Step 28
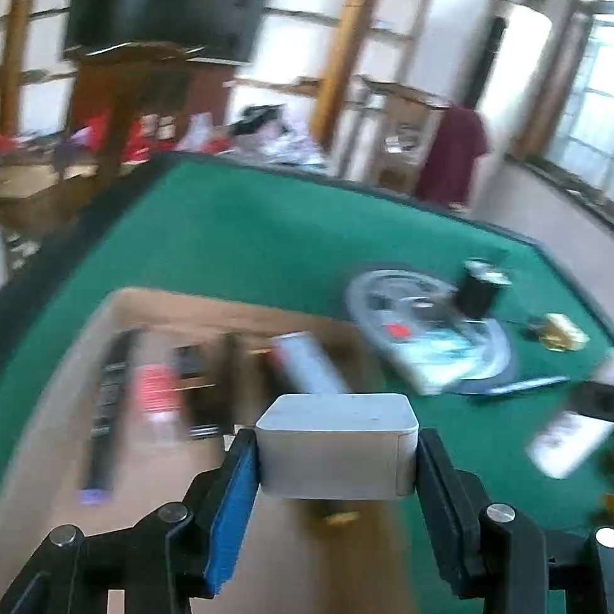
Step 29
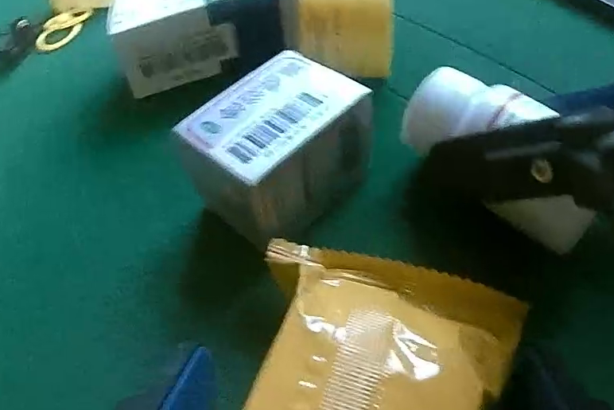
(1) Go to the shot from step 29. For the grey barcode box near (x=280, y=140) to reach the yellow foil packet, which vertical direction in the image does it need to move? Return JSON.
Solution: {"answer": "down"}
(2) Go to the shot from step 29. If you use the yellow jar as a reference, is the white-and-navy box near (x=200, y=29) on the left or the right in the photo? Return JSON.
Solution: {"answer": "left"}
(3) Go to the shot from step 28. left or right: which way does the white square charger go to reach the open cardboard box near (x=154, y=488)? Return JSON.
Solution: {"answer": "left"}
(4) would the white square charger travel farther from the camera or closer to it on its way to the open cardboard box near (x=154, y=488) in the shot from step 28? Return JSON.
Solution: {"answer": "farther"}
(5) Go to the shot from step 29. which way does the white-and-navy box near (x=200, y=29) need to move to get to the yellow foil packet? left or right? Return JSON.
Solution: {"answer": "right"}
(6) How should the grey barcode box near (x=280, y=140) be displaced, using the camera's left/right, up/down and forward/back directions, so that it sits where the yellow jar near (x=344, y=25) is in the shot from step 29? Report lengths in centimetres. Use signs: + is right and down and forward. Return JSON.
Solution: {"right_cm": 1.4, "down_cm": -5.1, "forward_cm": 4.4}
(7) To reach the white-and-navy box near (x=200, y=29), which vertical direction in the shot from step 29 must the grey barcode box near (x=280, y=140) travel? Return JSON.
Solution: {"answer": "up"}
